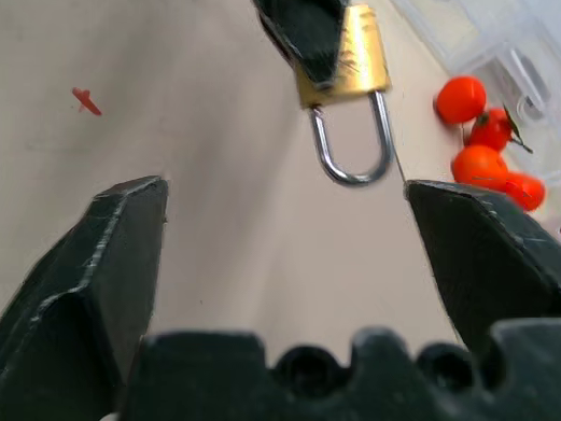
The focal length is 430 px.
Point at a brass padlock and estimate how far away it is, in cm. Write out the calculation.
Pixel: (362, 73)
Edges: (303, 107), (388, 89)
Size in the image = sqrt((388 - 303)^2 + (107 - 89)^2) = 87 px
Actual size: about 2.3 cm
Depth = focal length * actual size / size in the image = 430 * 2.3 / 87 = 11.4 cm
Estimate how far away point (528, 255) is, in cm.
6.2
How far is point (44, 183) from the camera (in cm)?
16.3
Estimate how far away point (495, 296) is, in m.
0.068
